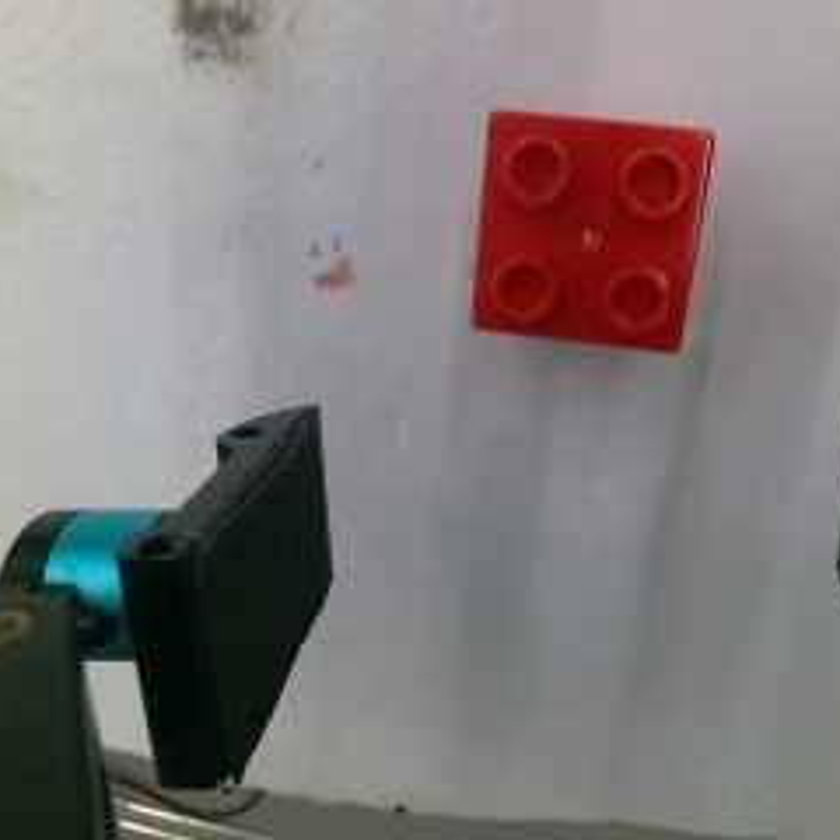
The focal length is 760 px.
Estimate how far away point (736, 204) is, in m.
0.140
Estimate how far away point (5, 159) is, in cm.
15.7
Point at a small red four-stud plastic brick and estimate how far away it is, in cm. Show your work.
Position in the image: (596, 183)
Edges: (578, 338), (602, 119)
Span in pixels = √((602 − 578)² + (338 − 119)²) = 220 px
Physical span ≈ 3.1 cm
Distance from the camera = focal length × physical span ÷ span in pixels = 760 × 3.1 ÷ 220 = 10.7 cm
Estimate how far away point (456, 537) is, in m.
0.166
